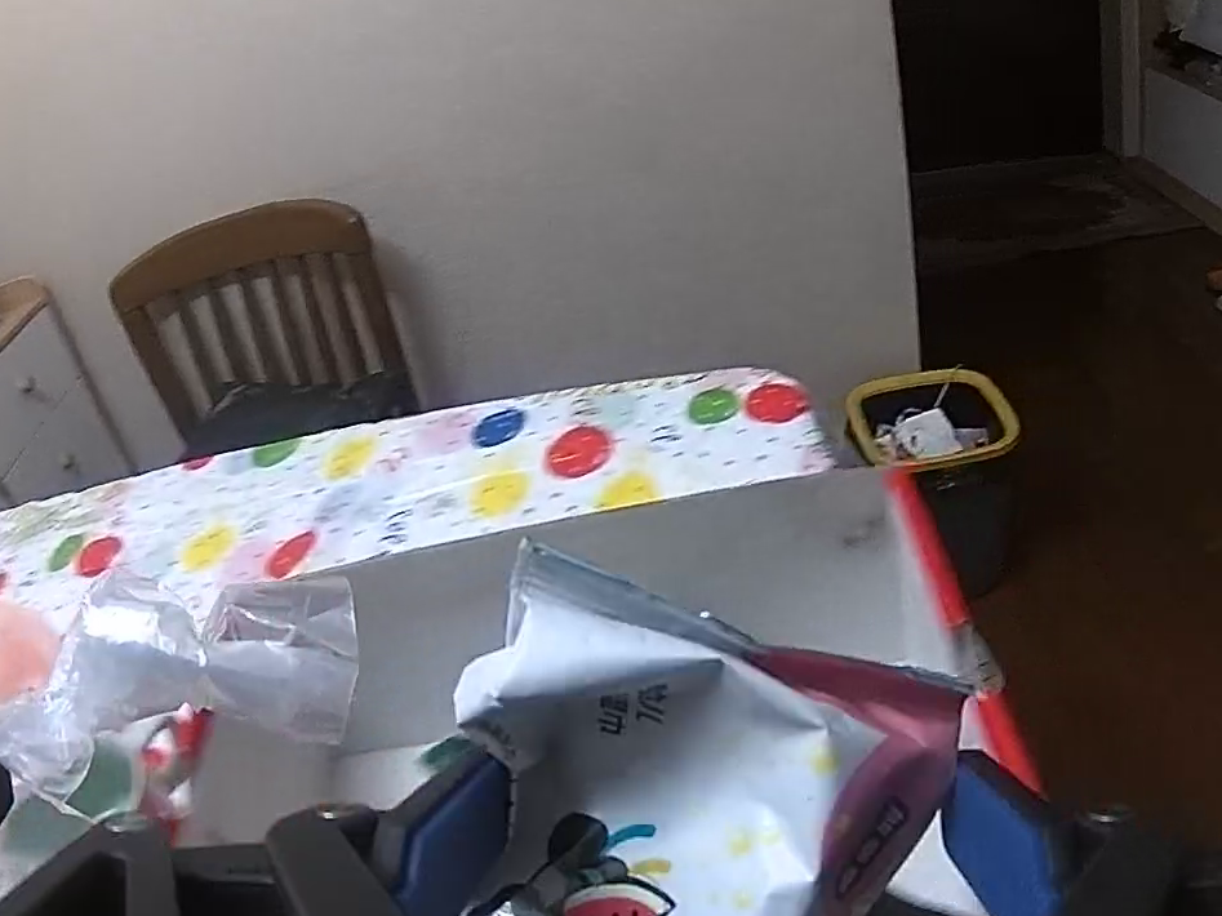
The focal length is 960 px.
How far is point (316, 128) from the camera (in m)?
1.069
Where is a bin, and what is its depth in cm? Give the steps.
Position in the image: (969, 493)
Edges: (894, 375), (1011, 530)
Apparent span = √((1011 - 894)² + (530 - 375)²) = 194 px
Physical span ≈ 28.2 cm
Distance from the camera = focal length × physical span / apparent span = 960 × 28.2 / 194 = 139.5 cm
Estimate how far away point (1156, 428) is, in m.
1.649
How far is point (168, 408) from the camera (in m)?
1.220
